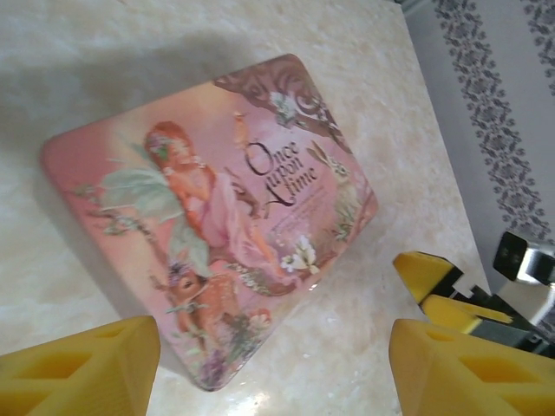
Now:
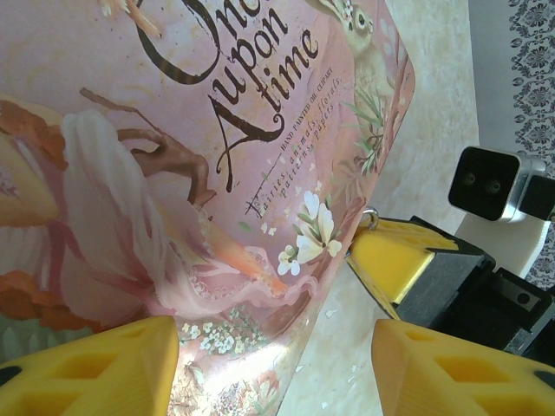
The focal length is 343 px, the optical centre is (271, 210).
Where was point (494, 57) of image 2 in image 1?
[465, 145]
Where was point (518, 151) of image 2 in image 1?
[504, 217]
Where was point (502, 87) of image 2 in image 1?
[477, 166]
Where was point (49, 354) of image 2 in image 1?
on the gripper
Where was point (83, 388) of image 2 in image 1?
on the gripper
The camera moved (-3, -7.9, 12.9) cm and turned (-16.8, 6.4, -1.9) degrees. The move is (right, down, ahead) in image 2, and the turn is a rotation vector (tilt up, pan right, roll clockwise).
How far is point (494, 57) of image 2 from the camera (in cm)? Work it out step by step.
In image 1: (465, 145)
Lens distortion: small
With the camera's turn undone = (465, 145) rotated by (16.8, -6.4, 1.9) degrees = (437, 45)
Parallax in x = 437 - 494 = -57 px
Pixels from centre = 437 - 271 = 166 px
Depth = (focal length · move right - pixels from centre · move ahead) / parallax = (343 · (-3) - 166 · 12.9) / (-57) = (-1029 - 2141.4) / (-57) = -3170.4 / (-57) = 55.6 cm
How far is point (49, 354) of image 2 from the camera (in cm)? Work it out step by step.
In image 1: it moves with the camera, so can't triangulate
Estimated depth ≈ 6.9 cm
